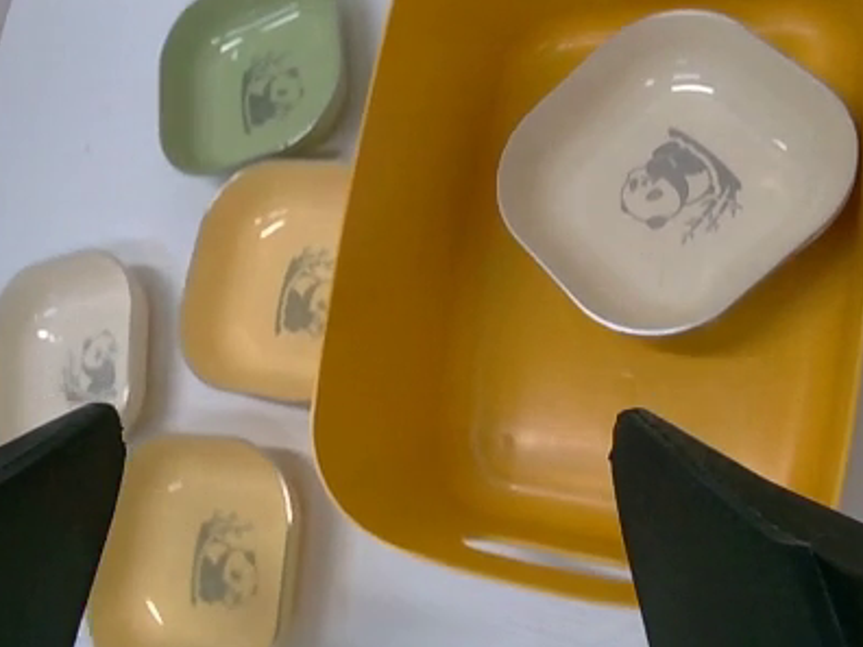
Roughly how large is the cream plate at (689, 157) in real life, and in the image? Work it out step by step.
True span ≈ 14.3 cm
Edge pixels: (558, 280), (792, 62)
Span in pixels = sqrt((792 - 558)^2 + (280 - 62)^2) = 320 px
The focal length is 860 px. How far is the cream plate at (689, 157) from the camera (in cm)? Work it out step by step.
Depth = focal length * true span / span in pixels = 860 * 14.3 / 320 = 38.4 cm
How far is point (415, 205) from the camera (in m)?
0.426
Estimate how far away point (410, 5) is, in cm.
40.7
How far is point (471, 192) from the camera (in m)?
0.469
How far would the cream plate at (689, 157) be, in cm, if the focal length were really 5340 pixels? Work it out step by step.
Depth = focal length * true span / span in pixels = 5340 * 14.3 / 320 = 238.6 cm
